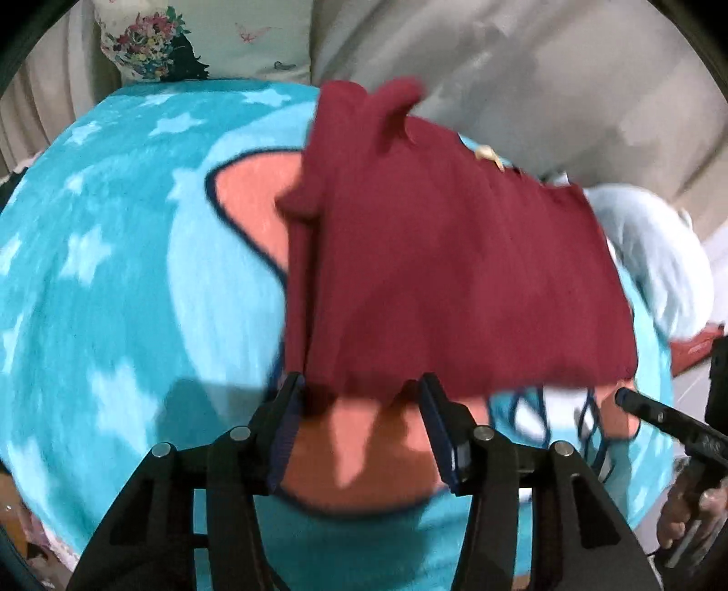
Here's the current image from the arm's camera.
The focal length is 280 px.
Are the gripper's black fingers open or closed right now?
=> Open
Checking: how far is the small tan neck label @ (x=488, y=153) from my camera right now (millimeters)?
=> Around 278 millimeters.
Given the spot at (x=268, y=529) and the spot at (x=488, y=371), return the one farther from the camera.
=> The spot at (x=488, y=371).
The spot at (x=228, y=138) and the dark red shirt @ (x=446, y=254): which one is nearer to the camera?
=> The dark red shirt @ (x=446, y=254).
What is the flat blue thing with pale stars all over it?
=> A bedsheet or bedspread
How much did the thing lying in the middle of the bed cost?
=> The photo doesn't show a price, so I can't tell what it cost.
